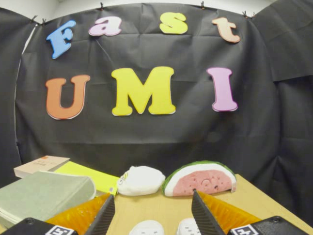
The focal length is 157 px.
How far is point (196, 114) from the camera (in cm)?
73.0
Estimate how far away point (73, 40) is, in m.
0.68
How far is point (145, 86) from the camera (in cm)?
72.0
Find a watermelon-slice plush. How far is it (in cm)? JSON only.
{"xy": [201, 178], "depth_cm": 49.2}
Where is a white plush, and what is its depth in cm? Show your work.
Location: (141, 180)
Edges: (116, 182), (165, 180)
Size in pixels = √((165 - 116)² + (182 - 180)²) = 49 px
Actual size ≈ 16.9 cm
Distance = focal length · actual size / size in pixels = 157 · 16.9 / 49 = 54.1 cm
